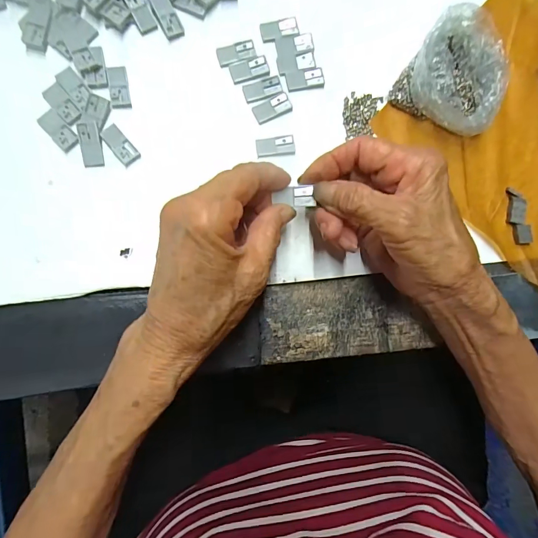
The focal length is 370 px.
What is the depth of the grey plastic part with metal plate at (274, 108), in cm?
27.0
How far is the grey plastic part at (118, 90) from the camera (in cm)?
25.5
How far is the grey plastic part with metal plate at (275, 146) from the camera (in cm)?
26.8
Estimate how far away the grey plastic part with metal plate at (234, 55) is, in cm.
26.9
